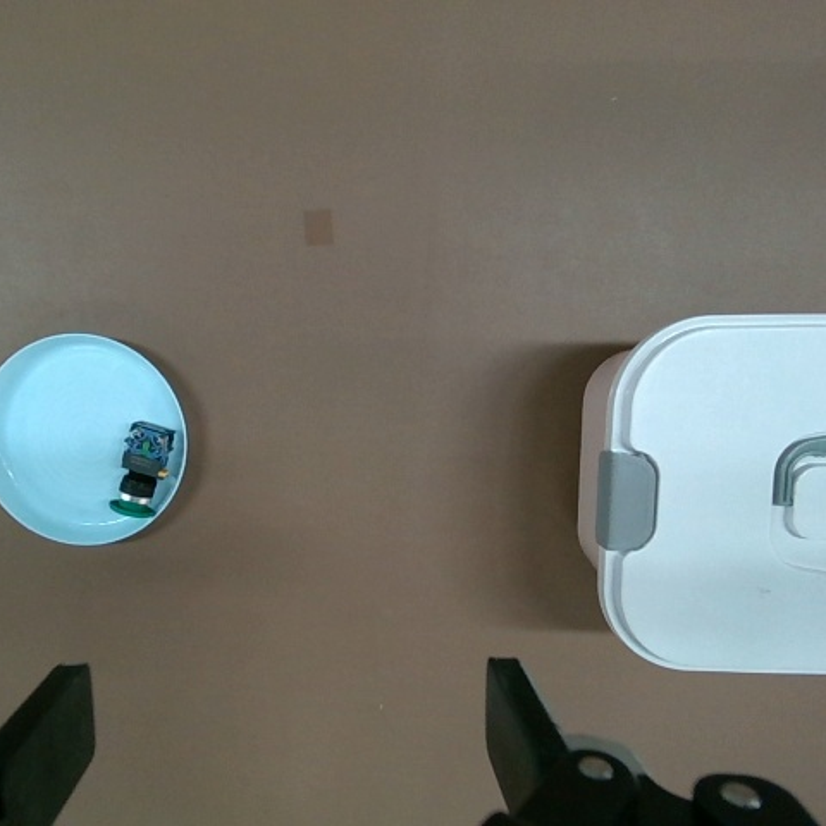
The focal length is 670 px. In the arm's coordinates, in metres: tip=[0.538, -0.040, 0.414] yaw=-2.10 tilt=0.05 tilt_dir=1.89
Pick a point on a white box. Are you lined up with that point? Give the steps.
White box: pixel (744, 517)
Spot straight below the gripper: (341, 430)
Error right in the picture ≈ 0.264 m
Error up in the picture ≈ -0.038 m
Picture right, in the arm's axes = (cos(yaw), sin(yaw)) = (cos(-2.10), sin(-2.10)) = (-0.505, -0.863)
Picture up, in the arm's axes = (-sin(yaw), cos(yaw)) = (0.863, -0.505)
Move = error right · picture right + error up · picture up = 0.264 · (-0.505, -0.863) + (-0.038) · (0.863, -0.505) = (-0.166, -0.209) m
New position = tip + move = (0.538, -0.040) + (-0.166, -0.209) = (0.372, -0.249) m
Distance to move = √((-0.166)² + (-0.209)²) = 0.267 m
Lined up (within 0.02 m)? 0.267 ≥ 0.02, so no
